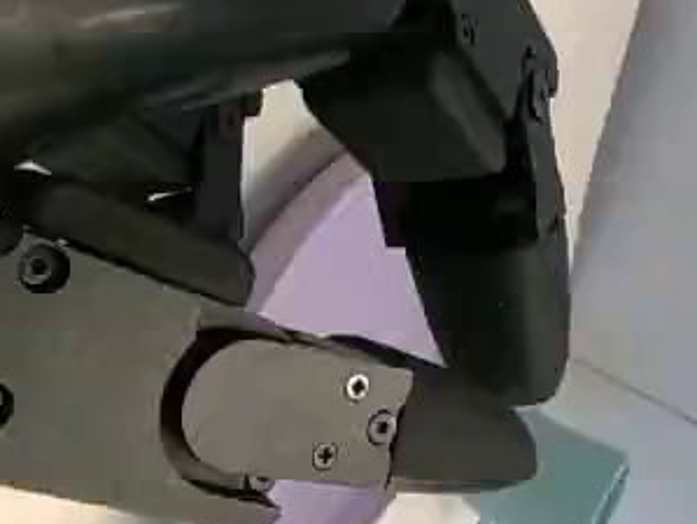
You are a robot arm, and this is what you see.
Operator: Judging from the image, how far is the spot at (677,308) from the spot at (621,513) (cm)? Roughly is fine. Answer in JSON.
Robot: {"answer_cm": 18}
Operator: What's the depth to the spot at (621,513) (cm)? Roughly is fine. Answer in JSON.
Robot: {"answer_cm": 68}
Operator: Please report the distance between the lens and the spot at (595,457). Measure in cm. Roughly is fine. Answer in JSON.
Robot: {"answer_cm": 53}
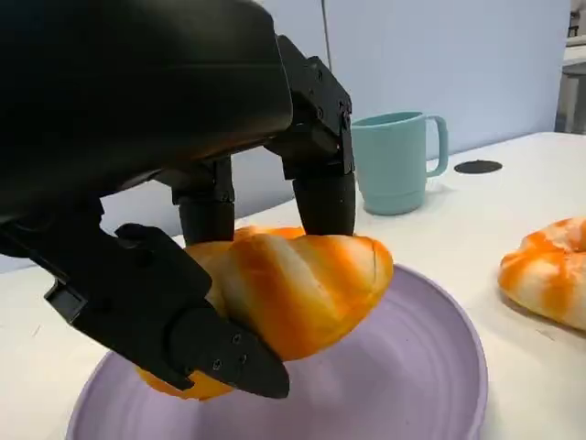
Operator: Judging from the image, how far is the spot at (461,200) from the spot at (333,396) (cm)? Roughly is fine. Answer in JSON.
Robot: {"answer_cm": 29}
Operator: What's the depth to the spot at (501,75) (cm)? Roughly is fine. Answer in JSON.
Robot: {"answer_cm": 52}
Operator: Please report the distance between the lens and the spot at (333,396). Measure in cm. Roughly is fine. Answer in JSON.
Robot: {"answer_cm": 18}
